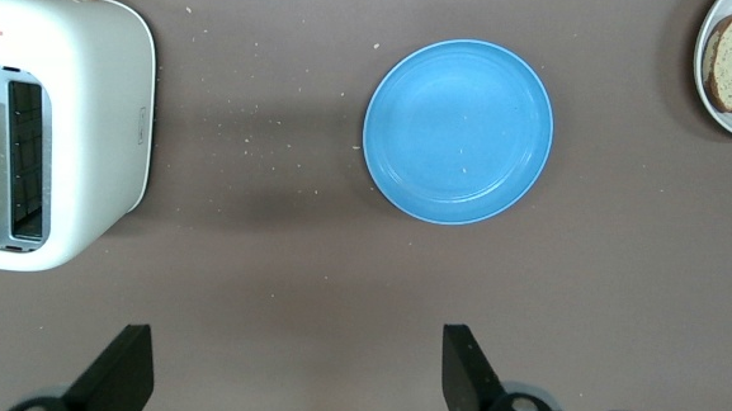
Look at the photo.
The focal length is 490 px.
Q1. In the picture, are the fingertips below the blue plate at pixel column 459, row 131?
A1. Yes.

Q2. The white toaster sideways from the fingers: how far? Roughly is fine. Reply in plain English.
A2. 178 mm to the left to line up with the white toaster.

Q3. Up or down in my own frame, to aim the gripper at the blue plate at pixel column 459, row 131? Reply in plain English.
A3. For pointing at the blue plate at pixel column 459, row 131, the required vertical shift in the gripper's frame is up.

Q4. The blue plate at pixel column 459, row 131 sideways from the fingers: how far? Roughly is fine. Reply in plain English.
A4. 149 mm to the right to line up with the blue plate.

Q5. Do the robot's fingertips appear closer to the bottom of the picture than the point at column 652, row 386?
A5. No.

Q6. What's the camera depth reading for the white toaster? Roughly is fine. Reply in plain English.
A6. Somewhere near 383 mm.

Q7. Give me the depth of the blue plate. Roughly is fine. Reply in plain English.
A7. Its depth is about 530 mm.

